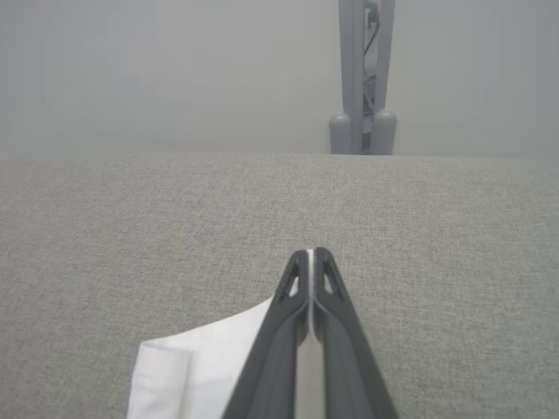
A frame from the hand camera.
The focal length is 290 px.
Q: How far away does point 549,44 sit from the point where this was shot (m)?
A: 0.344 m.
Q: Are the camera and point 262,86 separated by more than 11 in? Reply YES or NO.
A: YES.
